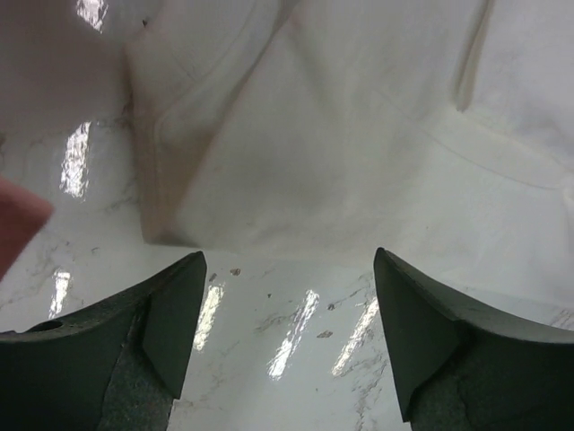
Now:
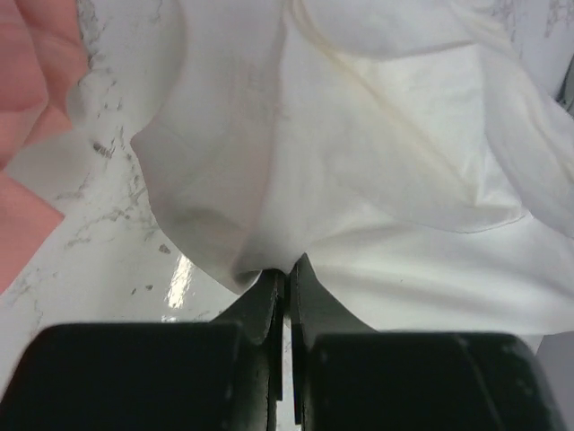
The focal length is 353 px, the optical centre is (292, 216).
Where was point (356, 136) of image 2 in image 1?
out of view
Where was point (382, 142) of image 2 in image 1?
out of view
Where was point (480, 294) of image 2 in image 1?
out of view
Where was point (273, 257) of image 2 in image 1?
moved
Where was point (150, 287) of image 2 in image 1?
[236, 271]
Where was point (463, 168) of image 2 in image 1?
out of view
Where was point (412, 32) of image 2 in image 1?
out of view
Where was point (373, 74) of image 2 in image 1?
out of view
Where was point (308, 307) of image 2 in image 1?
on the gripper
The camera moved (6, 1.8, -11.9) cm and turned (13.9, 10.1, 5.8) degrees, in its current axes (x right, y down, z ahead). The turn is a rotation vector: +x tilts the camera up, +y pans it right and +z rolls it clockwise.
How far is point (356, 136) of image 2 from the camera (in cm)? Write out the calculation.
Same point in image 1: out of view, so can't triangulate
Estimated depth ≈ 30.5 cm
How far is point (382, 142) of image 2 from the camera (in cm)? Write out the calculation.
Same point in image 1: out of view, so can't triangulate
Estimated depth ≈ 32.1 cm
